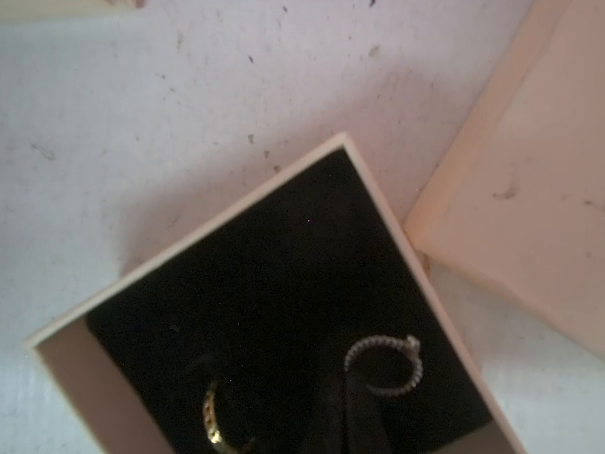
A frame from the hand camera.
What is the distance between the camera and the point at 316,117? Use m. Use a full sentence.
Looking through the camera, the point at 316,117 is about 0.108 m away.
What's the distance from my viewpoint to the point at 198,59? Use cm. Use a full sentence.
Looking through the camera, the point at 198,59 is about 10.8 cm away.
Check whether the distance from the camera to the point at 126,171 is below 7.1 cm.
no
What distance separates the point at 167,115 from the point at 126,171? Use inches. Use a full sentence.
Between the point at 167,115 and the point at 126,171, the distance is 0.8 in.
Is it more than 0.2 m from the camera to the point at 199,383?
no
